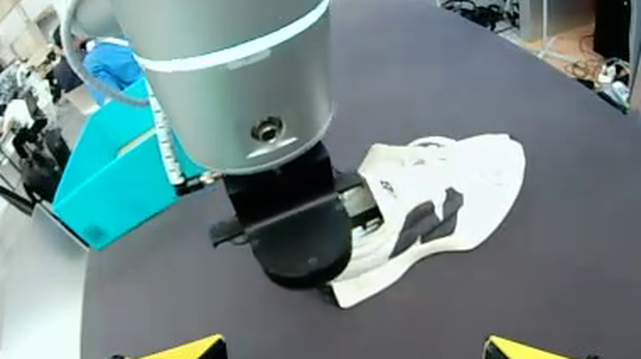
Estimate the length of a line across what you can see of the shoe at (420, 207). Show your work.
True size ~ 12.4 cm
Edges: (392, 147), (442, 251)
Size in the image = sqrt((442 - 392)**2 + (251 - 147)**2) = 115 px
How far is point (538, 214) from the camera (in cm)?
38.9
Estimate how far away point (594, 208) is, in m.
0.370
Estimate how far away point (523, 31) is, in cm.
191.9
